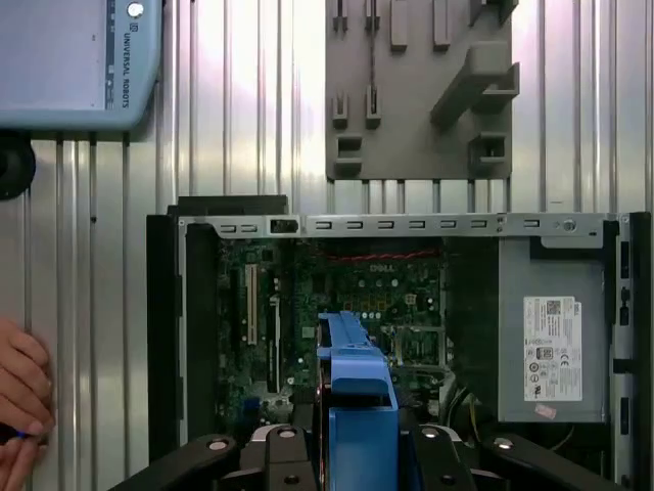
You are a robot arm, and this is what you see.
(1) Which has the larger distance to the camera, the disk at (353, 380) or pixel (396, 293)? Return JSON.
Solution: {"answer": "pixel (396, 293)"}
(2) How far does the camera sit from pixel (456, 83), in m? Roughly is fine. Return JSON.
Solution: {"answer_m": 0.36}
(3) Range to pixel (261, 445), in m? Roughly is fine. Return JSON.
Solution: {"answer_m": 0.11}
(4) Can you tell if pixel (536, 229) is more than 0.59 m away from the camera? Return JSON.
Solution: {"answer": false}
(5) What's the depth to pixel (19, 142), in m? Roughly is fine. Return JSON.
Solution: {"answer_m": 0.47}
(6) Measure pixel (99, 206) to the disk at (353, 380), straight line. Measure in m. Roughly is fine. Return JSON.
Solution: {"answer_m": 0.45}
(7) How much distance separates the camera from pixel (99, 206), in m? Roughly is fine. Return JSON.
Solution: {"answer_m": 0.47}
